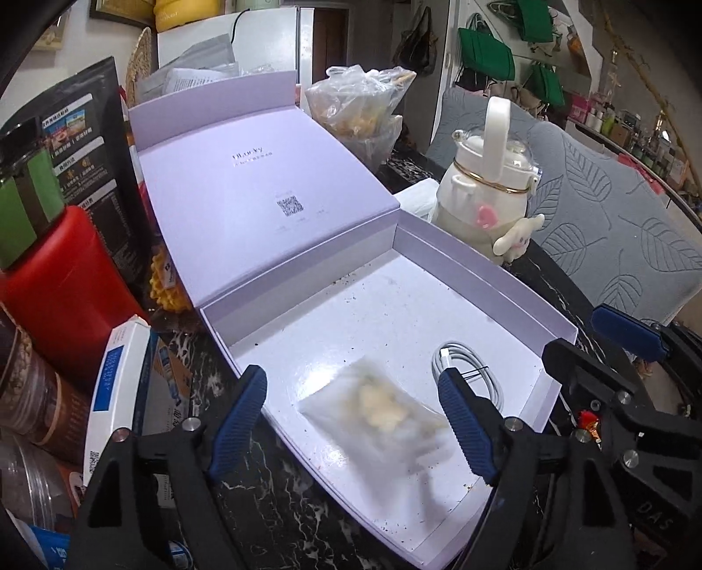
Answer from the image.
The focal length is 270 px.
1. Which is closer to the camera if you compare the open lilac box near (438, 272) and the cream character kettle near (487, 197)? Tell me briefly.
The cream character kettle, by the look of it.
2. Which is closer to the camera if you compare pixel (338, 419) and pixel (301, 300)? Tell me briefly.
Pixel (338, 419), by the look of it.
3. Which is closer to the camera if you compare pixel (242, 141) and pixel (342, 137)? Tell me briefly.
Pixel (242, 141), by the look of it.
4. Which is closer to the camera if you compare pixel (324, 214) and pixel (167, 402)? Tell me briefly.
Pixel (167, 402), by the look of it.
5. Tell me if pixel (426, 243) is beyond 0.6 m from the camera. (yes/no)
No.
6. Give an estimate of the distance between pixel (426, 243) and pixel (324, 214). No need to be exact. Tell me briefly.
Close to 0.11 m.
7. What is the direct line distance between pixel (338, 419) and the open lilac box near (438, 272)? No need to be exact. Tell me briefly.
Approximately 0.18 m.
